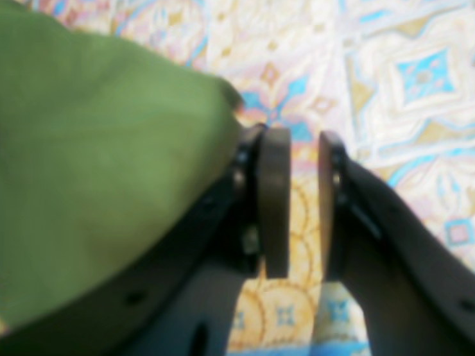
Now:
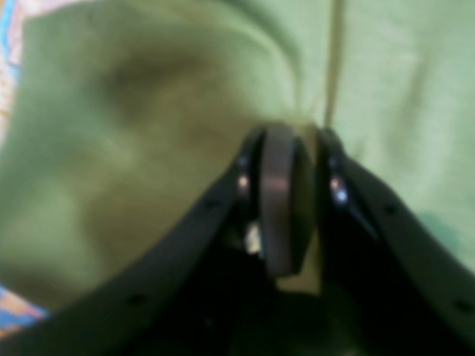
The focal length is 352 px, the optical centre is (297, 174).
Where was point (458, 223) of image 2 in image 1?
out of view
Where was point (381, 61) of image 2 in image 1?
out of view
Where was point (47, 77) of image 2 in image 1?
hidden
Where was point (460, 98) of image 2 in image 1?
out of view
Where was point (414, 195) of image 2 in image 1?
out of view
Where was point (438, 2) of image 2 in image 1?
out of view
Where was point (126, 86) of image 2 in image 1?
out of view
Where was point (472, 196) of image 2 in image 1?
out of view
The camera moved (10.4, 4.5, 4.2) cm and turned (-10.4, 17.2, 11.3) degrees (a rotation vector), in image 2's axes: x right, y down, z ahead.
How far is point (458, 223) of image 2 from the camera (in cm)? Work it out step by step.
Match in image 1: out of view, so can't triangulate
Estimated depth ≈ 12.6 cm
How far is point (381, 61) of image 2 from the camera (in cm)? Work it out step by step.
Match in image 1: out of view, so can't triangulate
Estimated depth ≈ 12.7 cm
